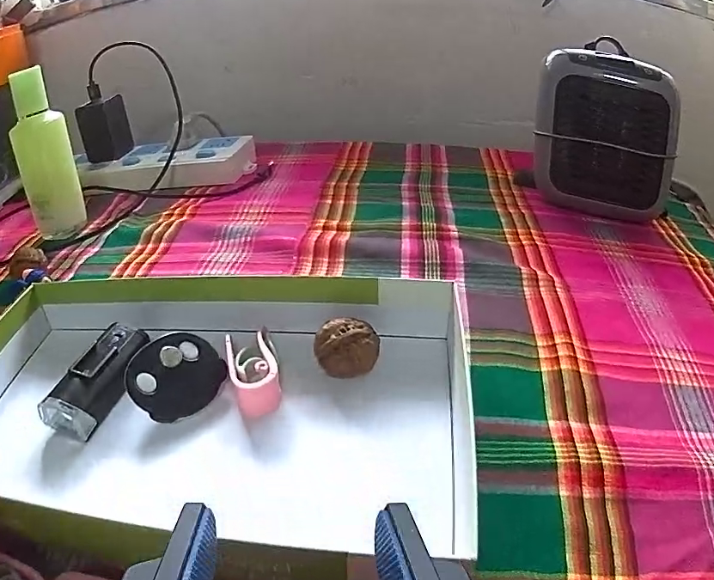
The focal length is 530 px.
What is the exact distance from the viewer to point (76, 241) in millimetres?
395

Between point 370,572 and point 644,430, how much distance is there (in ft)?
0.500

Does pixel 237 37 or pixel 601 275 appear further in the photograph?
pixel 237 37

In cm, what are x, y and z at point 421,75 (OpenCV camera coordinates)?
(8.0, -25.5, 58.8)

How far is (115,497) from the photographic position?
0.615ft

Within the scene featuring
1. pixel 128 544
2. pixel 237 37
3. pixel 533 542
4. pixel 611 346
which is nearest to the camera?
pixel 128 544

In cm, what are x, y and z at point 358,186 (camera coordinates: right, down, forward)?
(0.3, -8.9, 45.0)

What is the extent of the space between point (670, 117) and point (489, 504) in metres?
0.331

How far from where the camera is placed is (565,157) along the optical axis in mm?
390

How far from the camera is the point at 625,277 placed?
32.7cm

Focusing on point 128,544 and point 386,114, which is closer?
point 128,544

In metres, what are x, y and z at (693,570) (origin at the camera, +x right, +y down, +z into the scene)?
(0.136, 0.098, 0.153)

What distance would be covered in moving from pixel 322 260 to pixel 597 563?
0.241 metres

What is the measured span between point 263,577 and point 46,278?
0.271 meters

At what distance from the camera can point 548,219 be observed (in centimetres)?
39.8

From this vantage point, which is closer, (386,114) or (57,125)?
(57,125)

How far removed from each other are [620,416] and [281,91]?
1.764 feet

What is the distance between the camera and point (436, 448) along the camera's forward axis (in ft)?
0.687

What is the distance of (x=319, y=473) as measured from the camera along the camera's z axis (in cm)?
20.0

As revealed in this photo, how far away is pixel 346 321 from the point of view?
0.244 metres

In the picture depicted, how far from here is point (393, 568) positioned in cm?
9.4

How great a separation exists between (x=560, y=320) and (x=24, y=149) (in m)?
0.412

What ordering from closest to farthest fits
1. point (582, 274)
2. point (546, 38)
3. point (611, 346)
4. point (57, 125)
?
1. point (611, 346)
2. point (582, 274)
3. point (57, 125)
4. point (546, 38)
